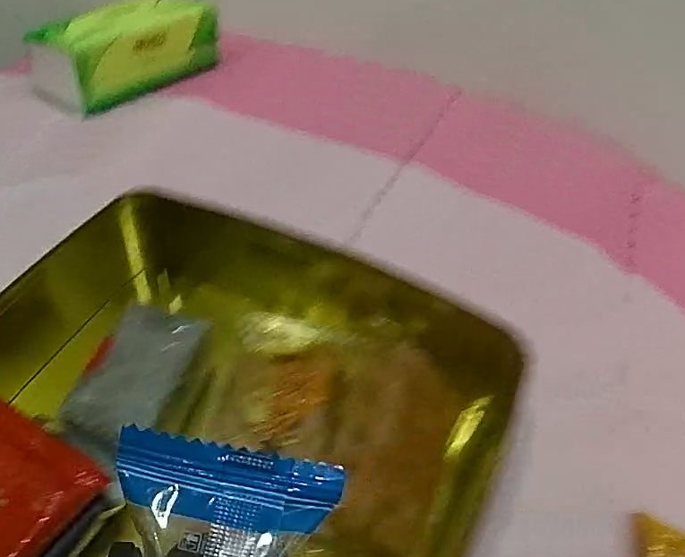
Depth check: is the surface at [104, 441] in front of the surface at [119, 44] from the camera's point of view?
yep

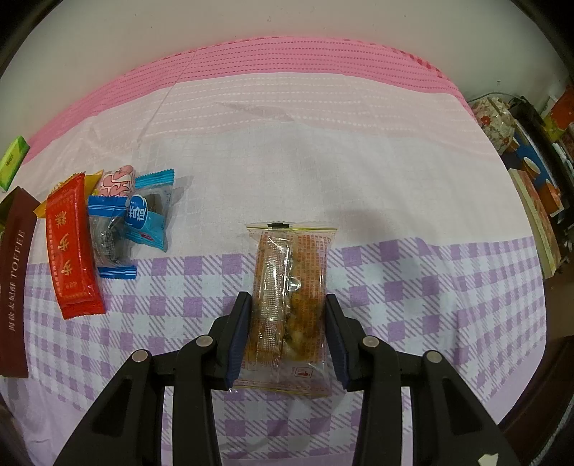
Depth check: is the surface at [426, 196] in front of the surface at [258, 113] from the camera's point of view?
yep

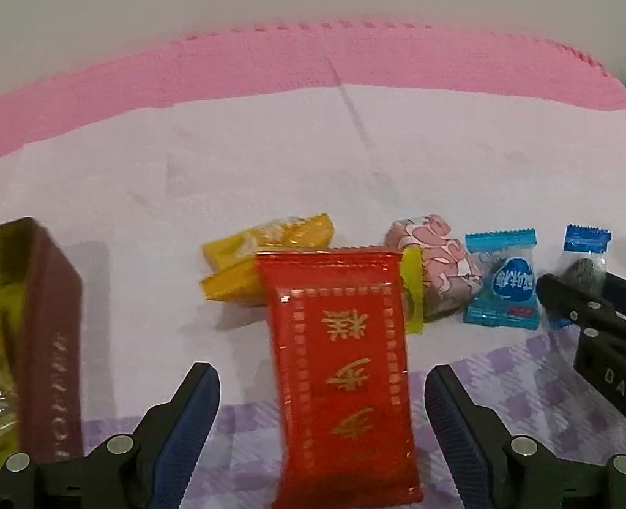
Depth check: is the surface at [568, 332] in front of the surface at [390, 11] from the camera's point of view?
yep

